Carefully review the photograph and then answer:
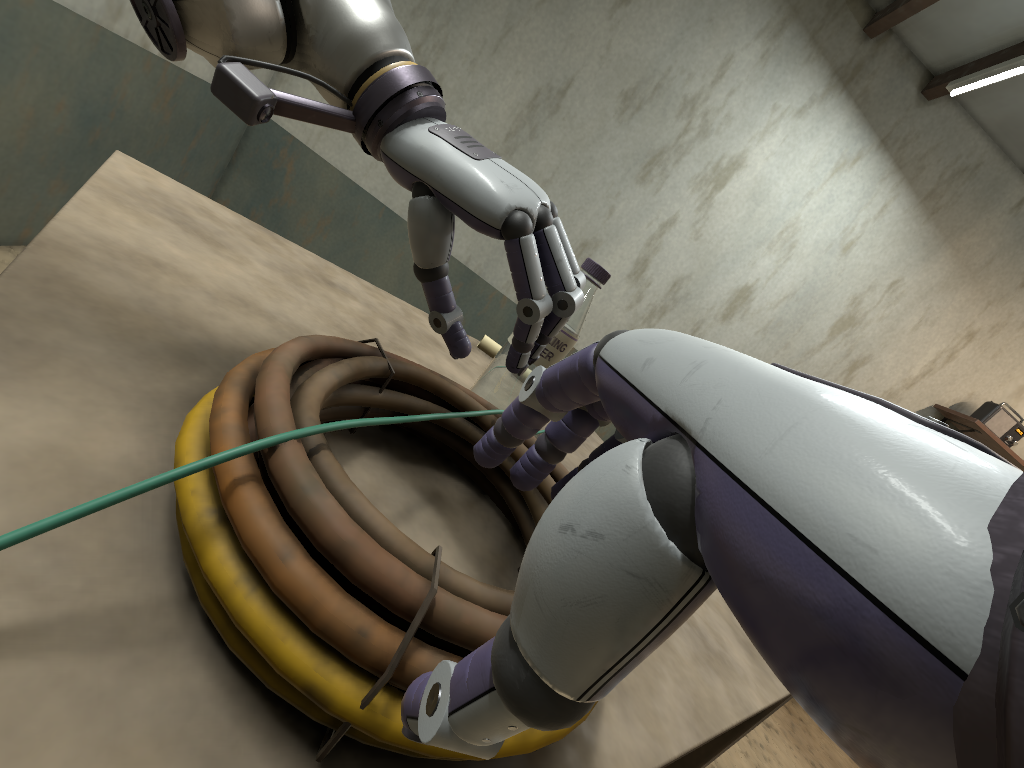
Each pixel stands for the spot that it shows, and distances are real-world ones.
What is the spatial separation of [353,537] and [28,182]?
6.518 feet

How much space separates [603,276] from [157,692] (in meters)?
0.450

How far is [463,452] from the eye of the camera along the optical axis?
40.3cm

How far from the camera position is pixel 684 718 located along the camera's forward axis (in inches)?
13.05

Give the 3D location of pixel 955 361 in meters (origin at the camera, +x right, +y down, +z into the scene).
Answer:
(2.400, -0.122, 2.431)

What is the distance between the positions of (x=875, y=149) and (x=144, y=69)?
2.998m

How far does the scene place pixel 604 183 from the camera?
2.167m

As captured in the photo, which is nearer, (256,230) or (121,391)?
(121,391)

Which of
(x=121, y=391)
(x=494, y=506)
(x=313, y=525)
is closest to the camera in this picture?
(x=313, y=525)

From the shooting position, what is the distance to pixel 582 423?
196 mm

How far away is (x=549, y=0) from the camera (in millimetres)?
1948

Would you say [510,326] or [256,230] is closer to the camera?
[256,230]

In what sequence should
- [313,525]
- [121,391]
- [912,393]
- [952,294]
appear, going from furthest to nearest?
1. [912,393]
2. [952,294]
3. [121,391]
4. [313,525]

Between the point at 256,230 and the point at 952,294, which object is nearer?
the point at 256,230

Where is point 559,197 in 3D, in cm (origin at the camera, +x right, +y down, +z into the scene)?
(23.1, -90.7, 218.6)

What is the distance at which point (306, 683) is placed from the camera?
0.520ft

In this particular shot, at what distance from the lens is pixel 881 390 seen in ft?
8.139

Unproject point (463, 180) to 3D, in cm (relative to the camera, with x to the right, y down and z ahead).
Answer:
(-2.8, -11.9, 26.2)

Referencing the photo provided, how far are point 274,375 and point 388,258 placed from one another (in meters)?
2.194

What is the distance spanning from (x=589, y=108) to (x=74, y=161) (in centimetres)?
196.2

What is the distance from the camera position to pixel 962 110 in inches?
81.63

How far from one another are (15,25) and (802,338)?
3.128 meters

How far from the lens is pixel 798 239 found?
224.3 cm
